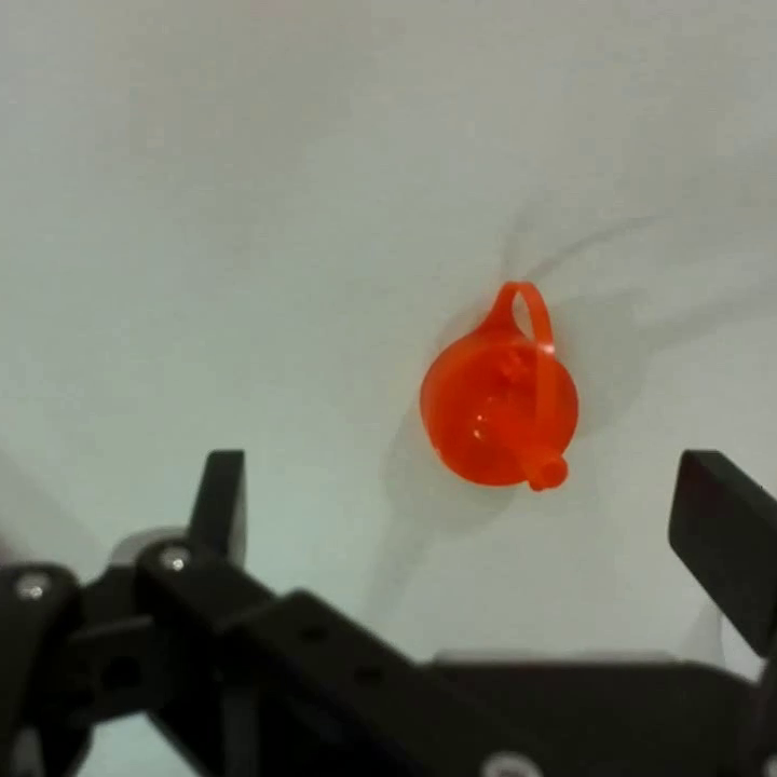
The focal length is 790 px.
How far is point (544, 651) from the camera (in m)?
0.247
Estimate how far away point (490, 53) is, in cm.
19.2
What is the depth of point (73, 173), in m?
0.196
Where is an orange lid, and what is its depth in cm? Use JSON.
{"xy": [501, 408], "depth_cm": 19.5}
